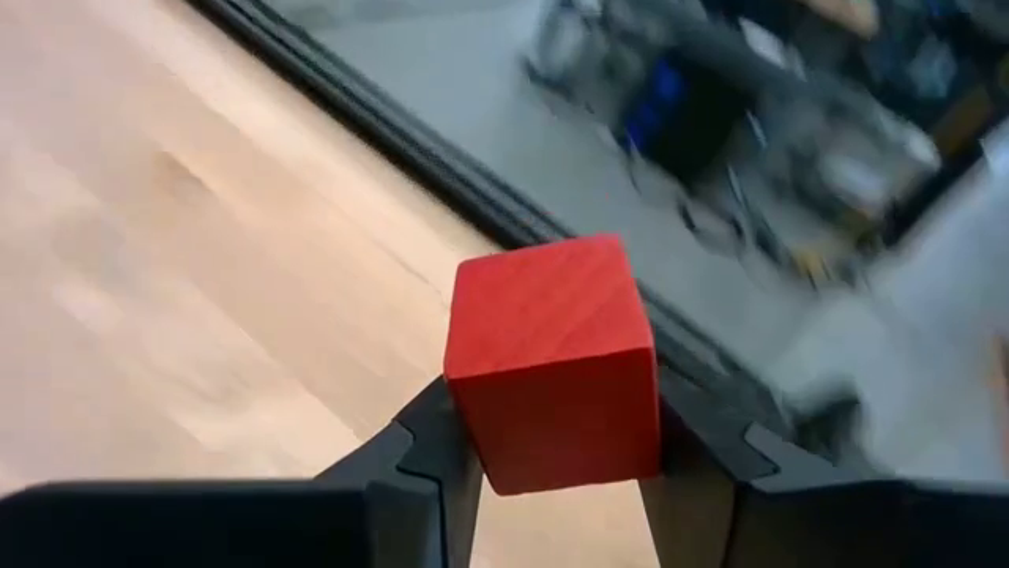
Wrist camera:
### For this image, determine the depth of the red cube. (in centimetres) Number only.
7.5

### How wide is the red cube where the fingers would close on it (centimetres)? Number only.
3.0

